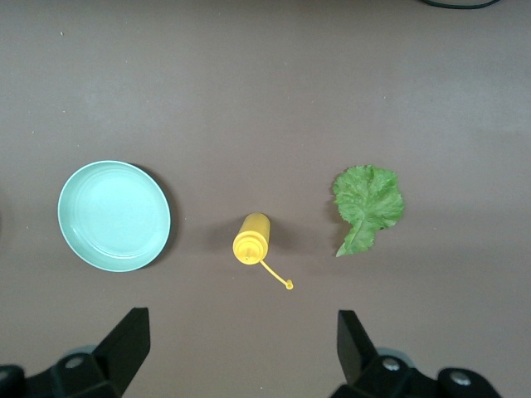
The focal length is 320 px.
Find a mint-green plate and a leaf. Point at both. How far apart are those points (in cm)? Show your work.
Mint-green plate: pixel (113, 209), depth ≈ 57.2 cm
Leaf: pixel (369, 201), depth ≈ 54.8 cm
Difference in the image plane ≈ 45.1 cm
Depth difference = 57.2 - 54.8 = 2.4 cm
Total distance = √(difference in the image plane² + depth difference²) = √(45.1² + 2.4²) = 45.2 cm
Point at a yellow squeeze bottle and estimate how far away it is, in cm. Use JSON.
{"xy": [251, 240], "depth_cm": 42.6}
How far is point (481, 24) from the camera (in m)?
0.507
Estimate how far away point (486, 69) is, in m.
0.517
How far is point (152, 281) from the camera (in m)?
0.601
